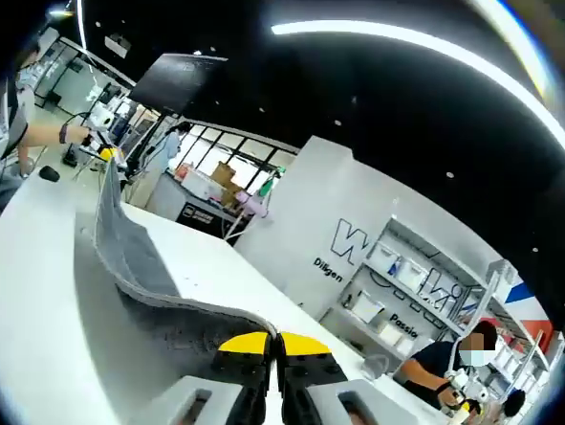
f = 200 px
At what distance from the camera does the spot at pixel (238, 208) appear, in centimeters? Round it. 316
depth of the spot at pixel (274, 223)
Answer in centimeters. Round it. 297
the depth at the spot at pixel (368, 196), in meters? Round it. 2.69
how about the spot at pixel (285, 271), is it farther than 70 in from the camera Yep.
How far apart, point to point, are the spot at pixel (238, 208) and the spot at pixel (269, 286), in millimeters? 2297
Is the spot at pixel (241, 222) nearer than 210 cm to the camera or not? Nope.
